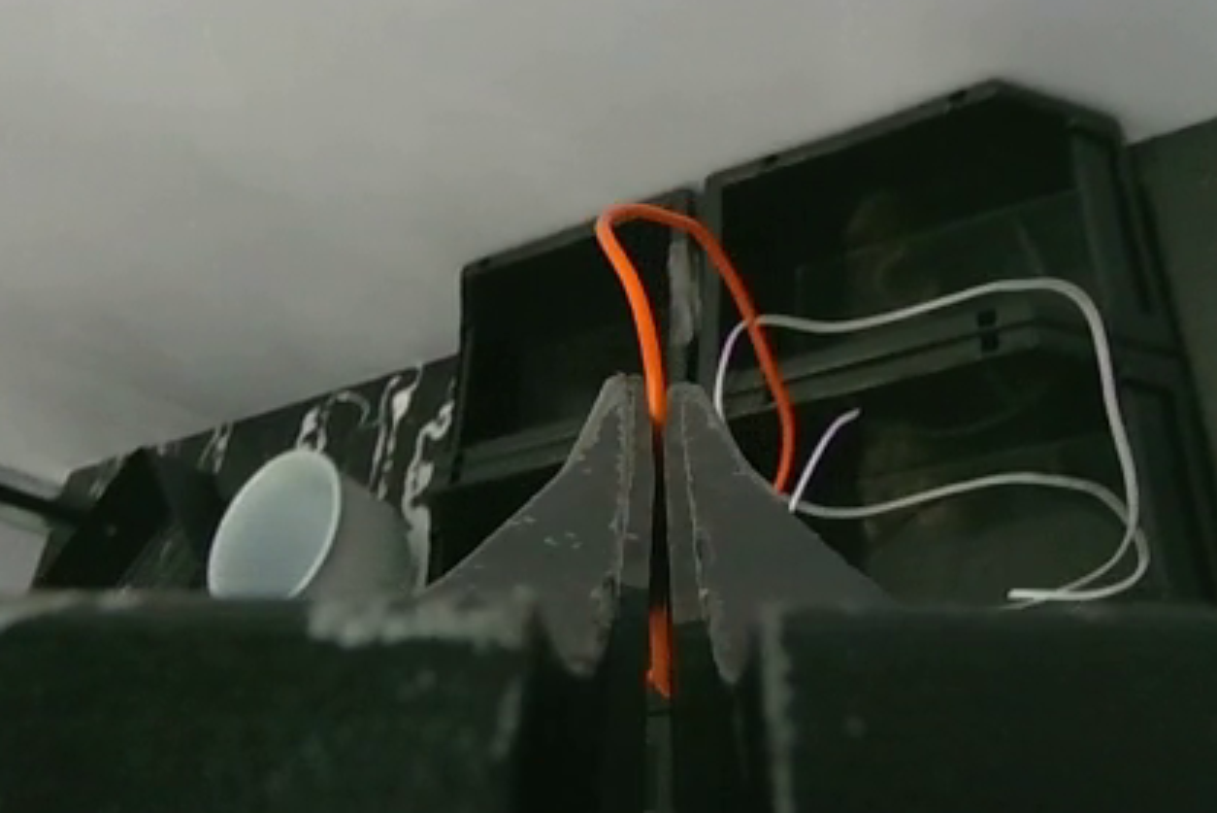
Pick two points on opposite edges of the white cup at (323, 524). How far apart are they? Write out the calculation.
Real size ≈ 9.0 cm
Opposite edges: (223, 522), (404, 526)
Apparent size = √((404 − 223)² + (526 − 522)²) = 181 px
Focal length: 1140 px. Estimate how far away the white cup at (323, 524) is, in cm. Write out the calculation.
Distance = focal length × real size ÷ apparent size = 1140 × 9.0 ÷ 181 = 56.7 cm
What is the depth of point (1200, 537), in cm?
38.7
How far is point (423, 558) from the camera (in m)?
0.600
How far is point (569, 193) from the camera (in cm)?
56.0
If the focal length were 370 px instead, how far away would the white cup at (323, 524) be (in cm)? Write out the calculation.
Distance = focal length × real size ÷ apparent size = 370 × 9.0 ÷ 181 = 18.4 cm
